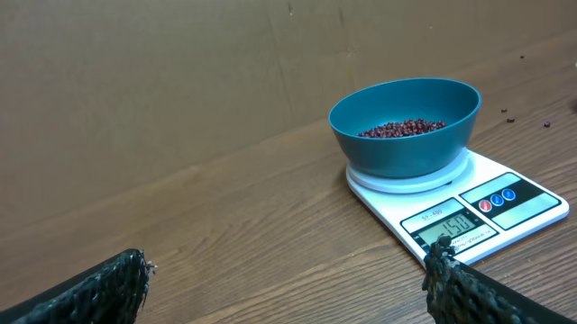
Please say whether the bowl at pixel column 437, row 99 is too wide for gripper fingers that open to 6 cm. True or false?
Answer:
True
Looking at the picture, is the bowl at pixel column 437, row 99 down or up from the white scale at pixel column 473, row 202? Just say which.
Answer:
Up
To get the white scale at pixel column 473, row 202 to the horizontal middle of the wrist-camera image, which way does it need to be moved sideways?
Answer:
Left
